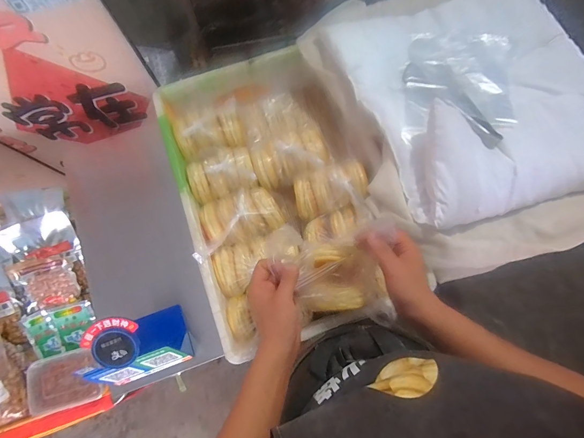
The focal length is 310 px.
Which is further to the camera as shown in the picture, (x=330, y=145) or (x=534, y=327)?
(x=534, y=327)

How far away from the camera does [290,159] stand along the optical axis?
2.145 ft

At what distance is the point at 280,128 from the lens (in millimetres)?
778

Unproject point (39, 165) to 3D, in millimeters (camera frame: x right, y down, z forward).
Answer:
(-864, -183, 1063)

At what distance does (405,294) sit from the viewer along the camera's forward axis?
0.42m

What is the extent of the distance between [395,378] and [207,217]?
0.46 metres

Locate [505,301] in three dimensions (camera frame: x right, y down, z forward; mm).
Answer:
(991, 384, 1439)

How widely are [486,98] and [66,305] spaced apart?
1.03 meters

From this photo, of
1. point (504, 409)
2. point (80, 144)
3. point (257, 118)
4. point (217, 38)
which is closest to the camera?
point (504, 409)

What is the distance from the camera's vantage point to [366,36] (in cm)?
67.3

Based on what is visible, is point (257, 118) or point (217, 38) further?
point (217, 38)

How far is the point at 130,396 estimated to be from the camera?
0.80 meters

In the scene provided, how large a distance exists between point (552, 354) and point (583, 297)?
331 mm

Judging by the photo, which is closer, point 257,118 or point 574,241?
point 574,241

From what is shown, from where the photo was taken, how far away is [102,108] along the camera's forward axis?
891mm

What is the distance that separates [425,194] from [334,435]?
412 millimetres

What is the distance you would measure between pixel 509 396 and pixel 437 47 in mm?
670

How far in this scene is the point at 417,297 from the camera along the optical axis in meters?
0.42

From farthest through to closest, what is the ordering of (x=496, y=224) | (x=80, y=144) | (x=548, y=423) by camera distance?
1. (x=80, y=144)
2. (x=496, y=224)
3. (x=548, y=423)

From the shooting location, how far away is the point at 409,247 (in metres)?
0.44

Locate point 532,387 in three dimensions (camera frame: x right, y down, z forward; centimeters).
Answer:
(22.6, 15.8, 29.1)

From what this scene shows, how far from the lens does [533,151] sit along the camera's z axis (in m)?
0.55

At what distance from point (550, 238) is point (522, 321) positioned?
114.9 cm
